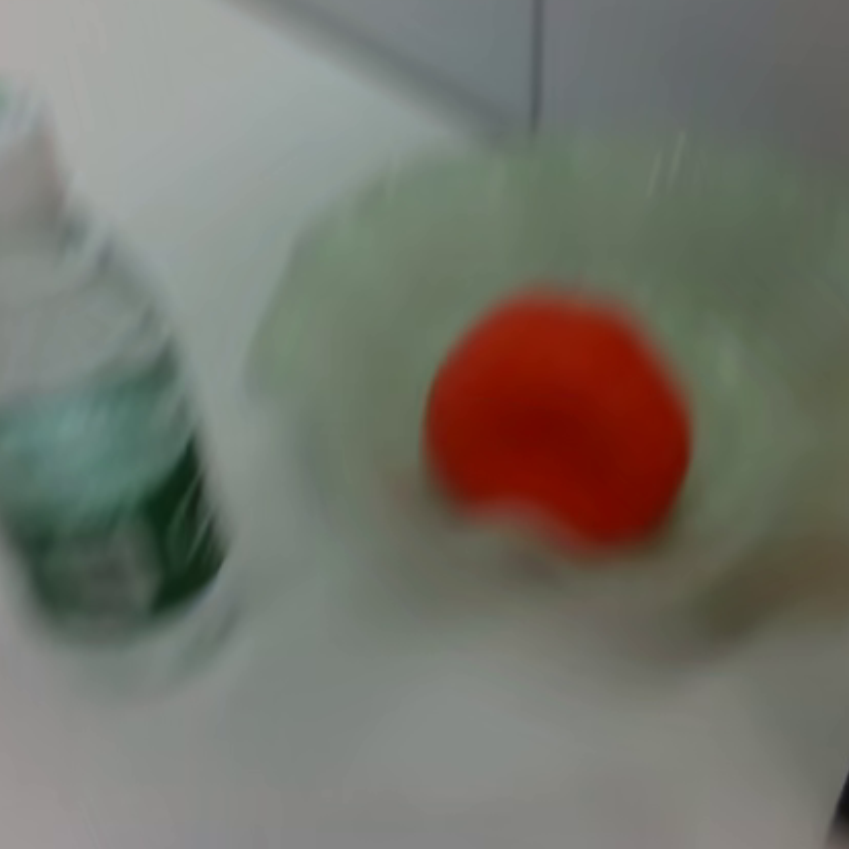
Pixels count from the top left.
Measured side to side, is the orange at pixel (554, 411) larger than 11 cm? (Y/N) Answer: N
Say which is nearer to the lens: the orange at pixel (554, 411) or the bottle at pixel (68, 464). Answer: the bottle
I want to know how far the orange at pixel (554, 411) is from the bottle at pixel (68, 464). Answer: 13.3 cm
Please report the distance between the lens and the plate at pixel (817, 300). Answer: 42.1 cm
